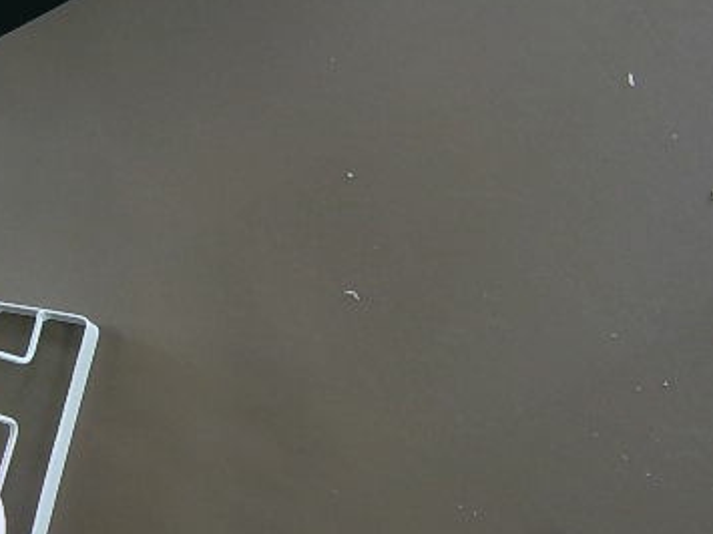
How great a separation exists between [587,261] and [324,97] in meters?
0.158

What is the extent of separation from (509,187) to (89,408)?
0.762 ft

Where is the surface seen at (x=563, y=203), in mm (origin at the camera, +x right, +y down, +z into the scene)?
(99, -30, 461)

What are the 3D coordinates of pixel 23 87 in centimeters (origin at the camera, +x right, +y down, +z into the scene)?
(-18.4, -9.9, 51.1)

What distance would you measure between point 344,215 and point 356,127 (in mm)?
49

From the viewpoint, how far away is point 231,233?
471 millimetres

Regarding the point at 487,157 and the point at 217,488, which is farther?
the point at 487,157

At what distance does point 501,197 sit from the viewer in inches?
18.31

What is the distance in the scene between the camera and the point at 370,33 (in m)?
0.502

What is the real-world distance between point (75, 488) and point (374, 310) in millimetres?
167

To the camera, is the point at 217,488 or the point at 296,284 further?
the point at 296,284

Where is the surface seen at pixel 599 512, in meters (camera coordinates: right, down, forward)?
(0.106, 0.108, 0.412)

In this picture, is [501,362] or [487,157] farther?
[487,157]

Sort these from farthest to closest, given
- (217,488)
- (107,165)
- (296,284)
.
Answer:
(107,165) > (296,284) > (217,488)

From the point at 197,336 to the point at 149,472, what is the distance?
0.070m

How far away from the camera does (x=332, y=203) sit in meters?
0.472

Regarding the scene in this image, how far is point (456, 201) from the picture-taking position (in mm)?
466

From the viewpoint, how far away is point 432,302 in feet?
1.477

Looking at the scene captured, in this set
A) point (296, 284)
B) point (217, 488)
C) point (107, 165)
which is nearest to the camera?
point (217, 488)

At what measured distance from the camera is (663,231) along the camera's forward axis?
17.79 inches

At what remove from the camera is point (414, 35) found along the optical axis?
0.500 m

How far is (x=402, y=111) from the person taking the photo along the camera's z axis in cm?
48.5

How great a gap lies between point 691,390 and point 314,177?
0.673 feet
